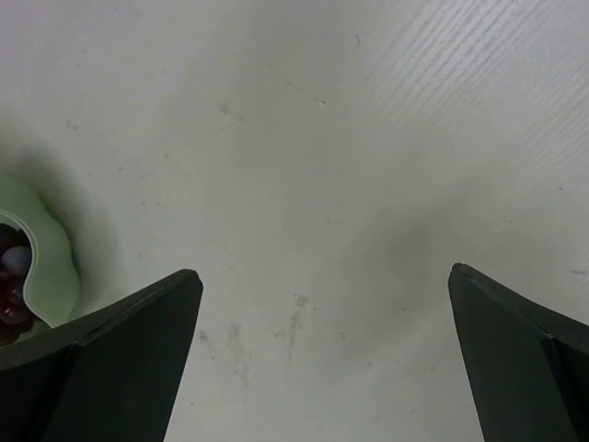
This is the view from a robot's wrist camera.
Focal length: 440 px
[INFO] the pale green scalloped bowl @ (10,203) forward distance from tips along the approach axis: 122mm
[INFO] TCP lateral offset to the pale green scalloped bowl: left 221mm
